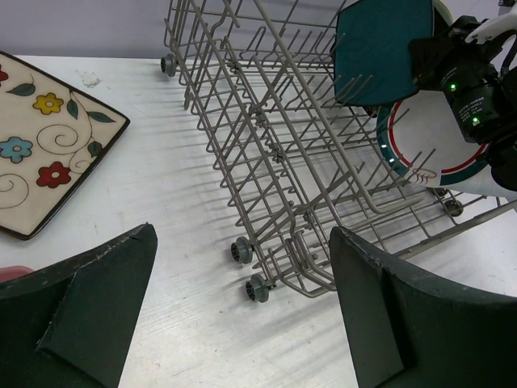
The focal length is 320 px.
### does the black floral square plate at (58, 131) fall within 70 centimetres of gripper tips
Yes

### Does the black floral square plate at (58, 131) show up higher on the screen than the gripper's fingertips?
Yes

